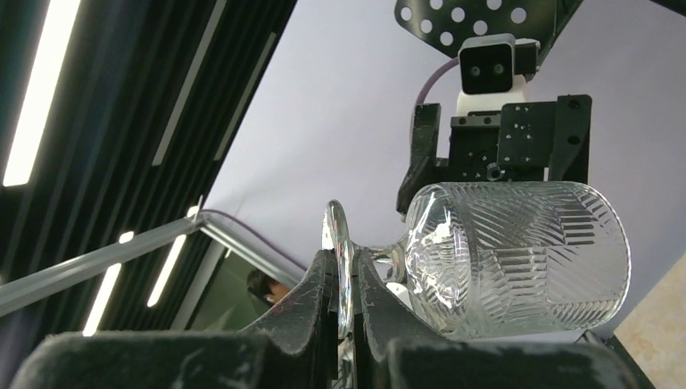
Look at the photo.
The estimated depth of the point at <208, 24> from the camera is 90.6 inches.
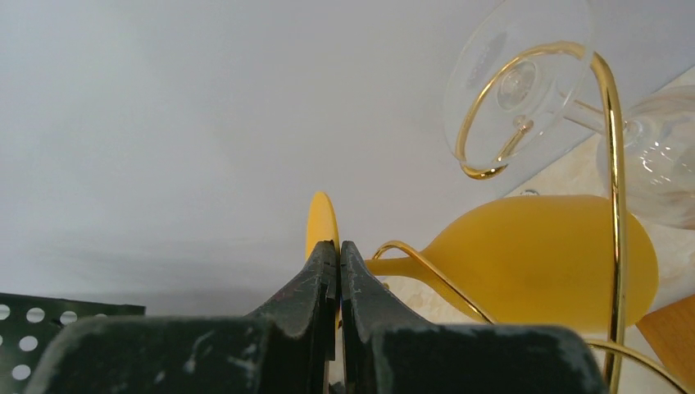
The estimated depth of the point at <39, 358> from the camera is 20.9 inches.
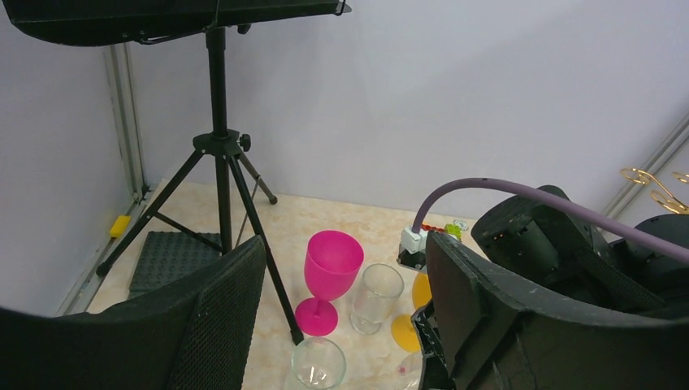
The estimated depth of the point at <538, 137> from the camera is 32.0 inches.
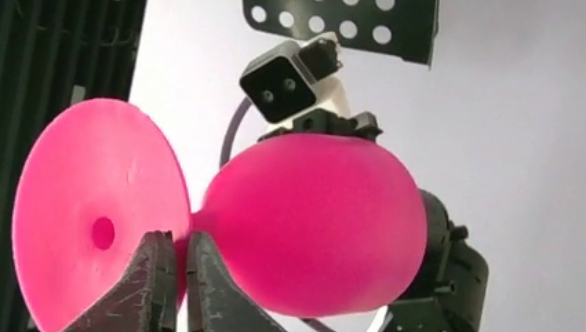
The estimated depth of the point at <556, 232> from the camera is 33.0 inches.
